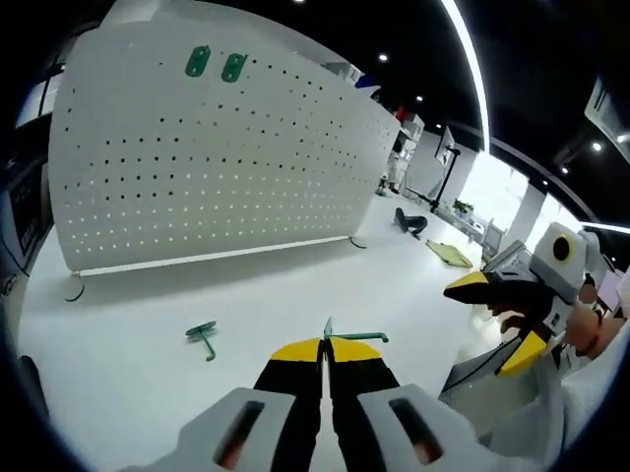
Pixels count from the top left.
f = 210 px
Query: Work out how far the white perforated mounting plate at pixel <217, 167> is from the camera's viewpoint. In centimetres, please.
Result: 26.4 cm
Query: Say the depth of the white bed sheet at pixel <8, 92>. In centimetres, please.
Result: I can't find the white bed sheet in this picture.
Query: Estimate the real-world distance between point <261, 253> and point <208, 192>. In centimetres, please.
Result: 17.4 cm
